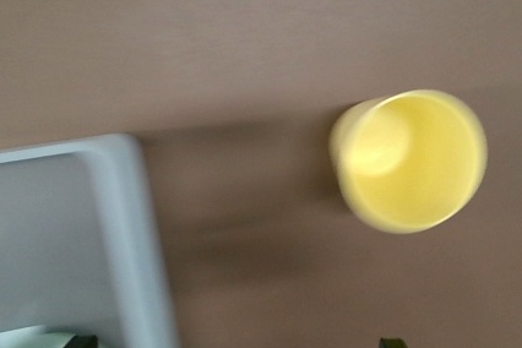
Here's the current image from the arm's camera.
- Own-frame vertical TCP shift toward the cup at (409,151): up
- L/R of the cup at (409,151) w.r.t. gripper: right
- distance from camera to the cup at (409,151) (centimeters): 34
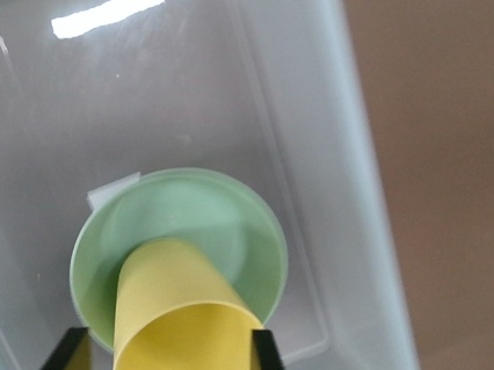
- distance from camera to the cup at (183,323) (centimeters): 25
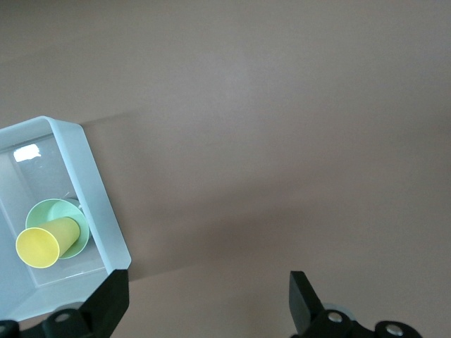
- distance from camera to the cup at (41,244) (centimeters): 48
